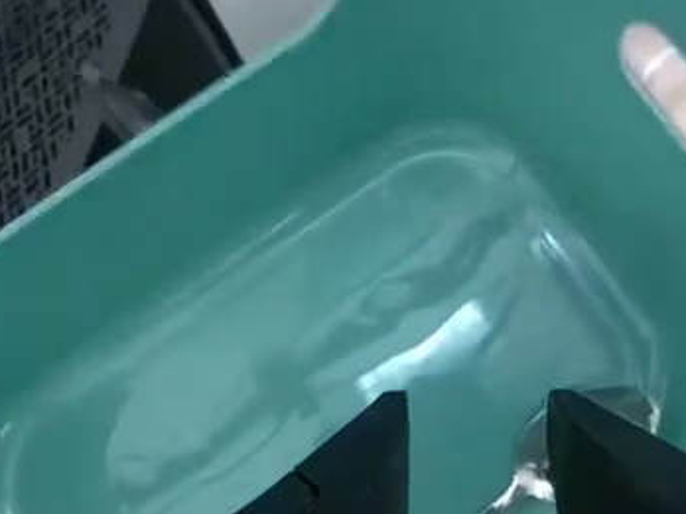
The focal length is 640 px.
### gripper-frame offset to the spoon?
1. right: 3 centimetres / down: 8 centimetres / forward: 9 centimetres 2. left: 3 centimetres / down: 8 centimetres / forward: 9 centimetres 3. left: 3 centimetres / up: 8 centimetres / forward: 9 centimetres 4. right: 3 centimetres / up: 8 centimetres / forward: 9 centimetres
1.

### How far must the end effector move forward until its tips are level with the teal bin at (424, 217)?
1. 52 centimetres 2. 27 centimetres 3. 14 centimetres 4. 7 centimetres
3.

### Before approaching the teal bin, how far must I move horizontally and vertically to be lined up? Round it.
Left: 1 centimetre / up: 1 centimetre.

